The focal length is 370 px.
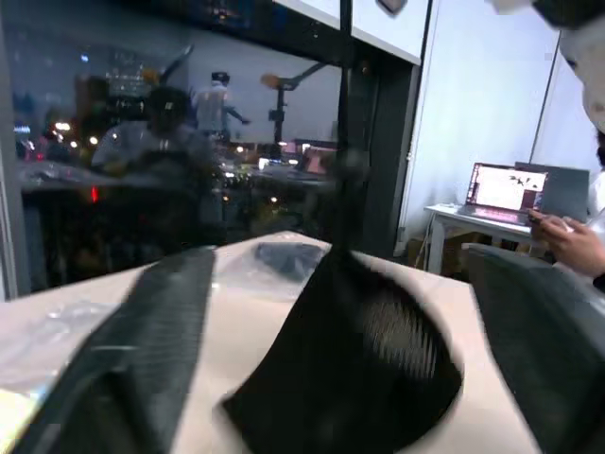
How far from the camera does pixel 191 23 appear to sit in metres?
0.946

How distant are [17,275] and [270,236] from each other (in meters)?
0.514

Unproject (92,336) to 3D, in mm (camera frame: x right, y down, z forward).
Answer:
(-35, 18, 62)

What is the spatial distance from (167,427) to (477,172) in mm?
1813

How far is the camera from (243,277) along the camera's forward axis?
58.8 cm

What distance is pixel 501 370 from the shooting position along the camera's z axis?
0.084 m

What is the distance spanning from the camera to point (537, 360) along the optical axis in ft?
0.233

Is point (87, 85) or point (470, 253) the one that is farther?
point (87, 85)

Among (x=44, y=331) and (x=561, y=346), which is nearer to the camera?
(x=561, y=346)

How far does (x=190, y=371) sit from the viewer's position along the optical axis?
76 millimetres

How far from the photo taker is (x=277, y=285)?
569 millimetres

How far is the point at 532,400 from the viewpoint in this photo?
0.073 meters

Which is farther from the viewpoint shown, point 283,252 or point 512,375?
point 283,252

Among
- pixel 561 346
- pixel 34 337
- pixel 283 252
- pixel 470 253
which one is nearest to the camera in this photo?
pixel 561 346

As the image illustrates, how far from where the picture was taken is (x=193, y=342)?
0.078 meters

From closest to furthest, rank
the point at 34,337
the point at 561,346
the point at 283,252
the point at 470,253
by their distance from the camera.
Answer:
the point at 561,346
the point at 470,253
the point at 34,337
the point at 283,252

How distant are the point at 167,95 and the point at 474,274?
3.306ft

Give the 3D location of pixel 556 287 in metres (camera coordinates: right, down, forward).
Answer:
(0.049, 0.011, 0.072)

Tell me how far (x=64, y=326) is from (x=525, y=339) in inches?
18.32

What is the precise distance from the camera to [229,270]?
0.611 metres

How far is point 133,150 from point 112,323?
97.6 cm

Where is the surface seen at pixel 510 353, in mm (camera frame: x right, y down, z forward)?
(45, 27, 79)

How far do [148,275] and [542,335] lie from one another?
7.7 cm
